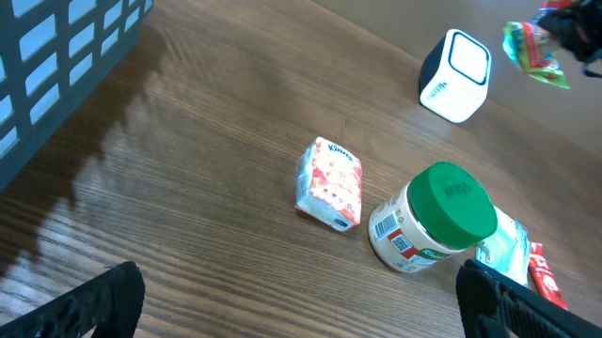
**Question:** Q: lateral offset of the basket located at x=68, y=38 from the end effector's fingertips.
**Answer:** 12.5 centimeters to the left, approximately.

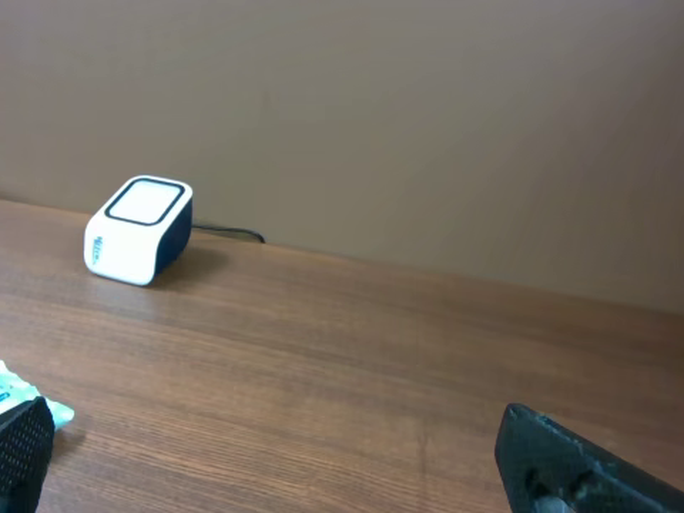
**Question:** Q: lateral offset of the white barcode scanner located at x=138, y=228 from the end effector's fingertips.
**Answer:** 14.9 centimeters to the left, approximately.

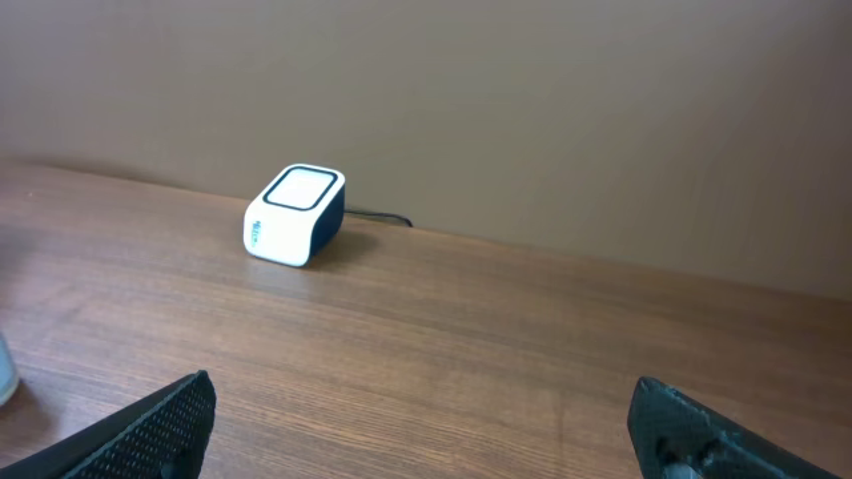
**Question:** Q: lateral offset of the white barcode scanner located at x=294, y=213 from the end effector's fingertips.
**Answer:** 14.9 centimeters to the left, approximately.

